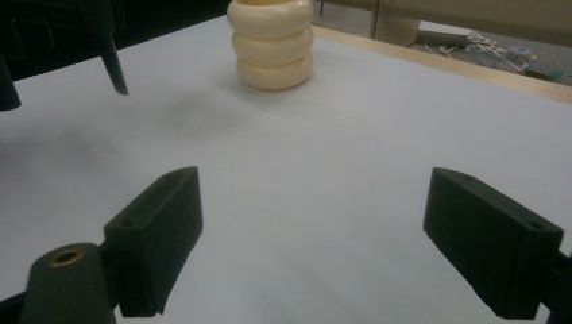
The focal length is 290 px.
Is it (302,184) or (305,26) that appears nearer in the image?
(302,184)

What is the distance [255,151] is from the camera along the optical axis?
288 mm

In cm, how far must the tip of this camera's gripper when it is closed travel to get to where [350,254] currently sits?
11.2

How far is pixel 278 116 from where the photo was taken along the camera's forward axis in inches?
12.98

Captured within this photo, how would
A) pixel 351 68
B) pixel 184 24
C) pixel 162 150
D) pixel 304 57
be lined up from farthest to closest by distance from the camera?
pixel 184 24, pixel 351 68, pixel 304 57, pixel 162 150

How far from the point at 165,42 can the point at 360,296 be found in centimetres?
51.8

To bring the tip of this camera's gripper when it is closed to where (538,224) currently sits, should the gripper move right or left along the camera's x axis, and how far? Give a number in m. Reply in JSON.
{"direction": "right", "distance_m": 0.049}

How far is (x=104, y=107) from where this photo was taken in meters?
0.364

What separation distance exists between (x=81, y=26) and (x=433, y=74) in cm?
38.3

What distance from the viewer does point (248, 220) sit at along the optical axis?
0.228 metres

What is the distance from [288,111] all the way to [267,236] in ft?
0.545

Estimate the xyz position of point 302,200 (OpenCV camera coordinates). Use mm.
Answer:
(15, 31, 240)

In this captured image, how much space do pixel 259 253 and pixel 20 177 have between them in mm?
248

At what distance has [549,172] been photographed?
0.820 ft

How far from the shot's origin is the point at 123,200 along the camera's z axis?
249 mm

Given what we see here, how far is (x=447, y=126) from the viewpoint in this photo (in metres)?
0.302

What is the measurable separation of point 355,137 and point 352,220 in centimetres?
10.4

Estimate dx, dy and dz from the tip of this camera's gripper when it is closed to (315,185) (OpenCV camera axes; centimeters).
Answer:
(1.7, 1.1, 14.0)

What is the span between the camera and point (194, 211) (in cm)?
9.3

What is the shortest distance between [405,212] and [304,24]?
0.232 m

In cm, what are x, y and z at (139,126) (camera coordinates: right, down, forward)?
(-16.4, -4.1, 32.9)

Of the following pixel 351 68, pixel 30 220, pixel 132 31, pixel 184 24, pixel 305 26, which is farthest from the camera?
pixel 184 24

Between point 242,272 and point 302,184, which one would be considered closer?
point 242,272

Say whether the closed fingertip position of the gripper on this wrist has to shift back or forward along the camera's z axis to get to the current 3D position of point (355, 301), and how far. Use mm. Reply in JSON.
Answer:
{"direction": "forward", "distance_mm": 67}

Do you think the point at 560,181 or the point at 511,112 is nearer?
the point at 560,181

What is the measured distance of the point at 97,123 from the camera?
0.338m

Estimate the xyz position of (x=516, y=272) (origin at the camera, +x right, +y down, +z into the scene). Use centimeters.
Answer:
(5.4, 2.5, 6.8)
